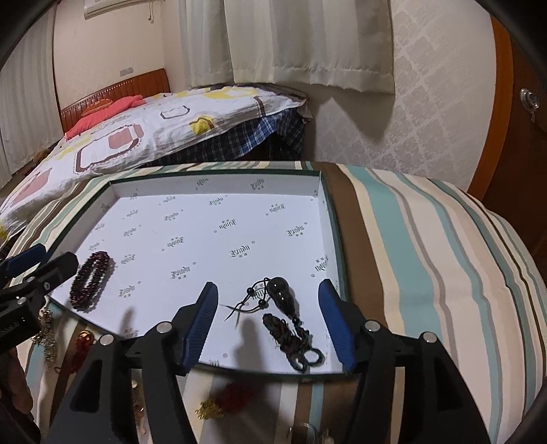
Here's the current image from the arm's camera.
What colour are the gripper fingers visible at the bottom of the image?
Black

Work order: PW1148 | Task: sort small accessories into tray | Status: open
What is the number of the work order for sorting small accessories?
The work order number is PW1148.

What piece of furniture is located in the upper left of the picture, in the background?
A bed

I'd like the distance from the camera to the shallow white-lined box near (x=328, y=218). Answer in a sentence.
By my estimate, the shallow white-lined box near (x=328, y=218) is 189mm from the camera.

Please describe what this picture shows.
Black gripper fingers extend towards a shallow, white-lined box holding a few small dark items on a striped cloth, with further small items in front of it and a bed and pale curtains in the background.

